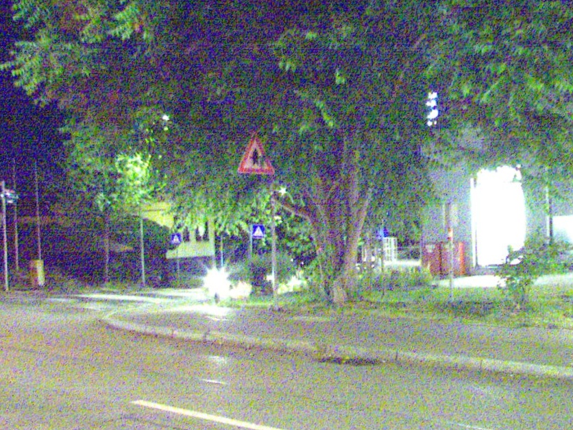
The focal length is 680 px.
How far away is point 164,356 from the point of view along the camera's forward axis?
9088mm

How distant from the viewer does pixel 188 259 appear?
45.7 metres

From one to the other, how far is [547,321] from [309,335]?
3.42 meters

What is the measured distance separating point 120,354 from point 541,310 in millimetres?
6732

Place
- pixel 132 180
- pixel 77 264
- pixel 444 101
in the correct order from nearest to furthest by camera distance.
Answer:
pixel 444 101
pixel 132 180
pixel 77 264

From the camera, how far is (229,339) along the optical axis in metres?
10.1

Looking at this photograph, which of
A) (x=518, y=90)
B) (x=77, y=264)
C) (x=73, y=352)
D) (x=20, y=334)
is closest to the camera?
(x=518, y=90)

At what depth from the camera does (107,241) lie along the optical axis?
3188cm

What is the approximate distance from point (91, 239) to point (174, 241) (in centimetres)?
460

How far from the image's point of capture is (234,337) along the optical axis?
10021 mm

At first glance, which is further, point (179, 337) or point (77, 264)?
point (77, 264)

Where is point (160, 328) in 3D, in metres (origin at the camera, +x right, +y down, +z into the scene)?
(-2.09, 1.83, 11.28)

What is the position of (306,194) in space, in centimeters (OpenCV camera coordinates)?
(41, -39, 1390)

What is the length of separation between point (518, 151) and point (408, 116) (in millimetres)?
3526

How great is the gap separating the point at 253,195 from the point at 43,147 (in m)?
21.7

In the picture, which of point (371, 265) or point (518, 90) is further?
point (371, 265)

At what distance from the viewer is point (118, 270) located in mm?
38281

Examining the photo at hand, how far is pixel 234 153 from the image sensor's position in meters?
13.1

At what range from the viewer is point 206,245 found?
49.0 metres

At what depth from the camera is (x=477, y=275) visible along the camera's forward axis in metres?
24.0

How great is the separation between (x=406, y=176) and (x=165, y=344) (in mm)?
4534

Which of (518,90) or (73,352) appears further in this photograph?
(73,352)

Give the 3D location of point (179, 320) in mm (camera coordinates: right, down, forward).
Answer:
(-1897, 1830, 12077)
